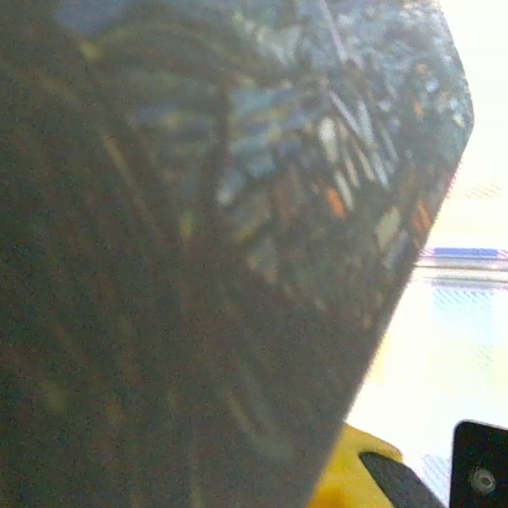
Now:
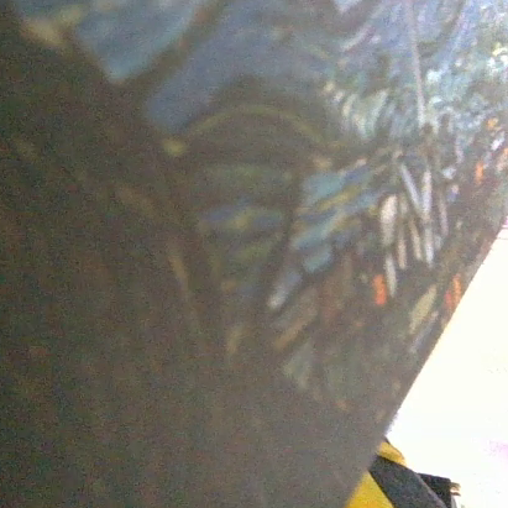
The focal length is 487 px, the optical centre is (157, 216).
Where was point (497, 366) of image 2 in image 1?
out of view
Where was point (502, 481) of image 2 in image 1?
out of view
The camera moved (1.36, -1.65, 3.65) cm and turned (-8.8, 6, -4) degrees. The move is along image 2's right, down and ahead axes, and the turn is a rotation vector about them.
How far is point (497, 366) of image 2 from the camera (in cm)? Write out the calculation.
Same point in image 1: out of view, so can't triangulate
Depth by eye ≈ 68.4 cm
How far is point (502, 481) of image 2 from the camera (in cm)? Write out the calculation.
Same point in image 1: out of view, so can't triangulate
Depth by eye ≈ 61.8 cm
